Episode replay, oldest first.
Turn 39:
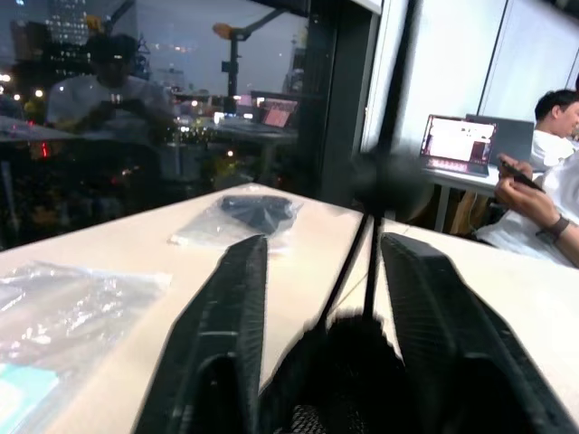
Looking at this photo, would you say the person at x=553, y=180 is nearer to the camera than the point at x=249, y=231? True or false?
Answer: False
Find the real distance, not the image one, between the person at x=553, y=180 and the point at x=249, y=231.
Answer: Approximately 33.2 in
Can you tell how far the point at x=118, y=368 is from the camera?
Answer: Approximately 11.7 in
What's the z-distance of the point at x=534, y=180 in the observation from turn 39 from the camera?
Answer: Approximately 38.0 in
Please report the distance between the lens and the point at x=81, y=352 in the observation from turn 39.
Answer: Approximately 12.1 in
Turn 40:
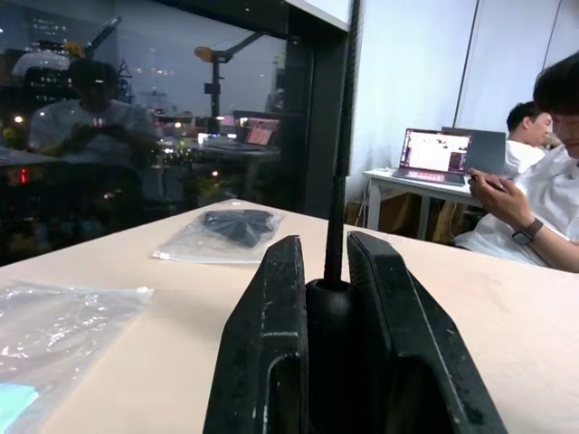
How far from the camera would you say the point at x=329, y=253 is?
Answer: Approximately 3.8 in
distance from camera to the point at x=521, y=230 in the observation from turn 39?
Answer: Approximately 36.8 in
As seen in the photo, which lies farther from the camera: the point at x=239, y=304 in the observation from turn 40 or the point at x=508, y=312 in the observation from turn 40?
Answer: The point at x=508, y=312 in the observation from turn 40
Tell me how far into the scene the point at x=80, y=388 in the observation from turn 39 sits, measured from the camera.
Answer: Approximately 10.8 in
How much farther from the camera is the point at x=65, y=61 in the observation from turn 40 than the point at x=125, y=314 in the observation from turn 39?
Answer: 23.1 in
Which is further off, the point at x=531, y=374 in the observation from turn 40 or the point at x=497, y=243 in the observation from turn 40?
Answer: The point at x=497, y=243 in the observation from turn 40
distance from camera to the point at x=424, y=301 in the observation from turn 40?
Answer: Approximately 2.7 in
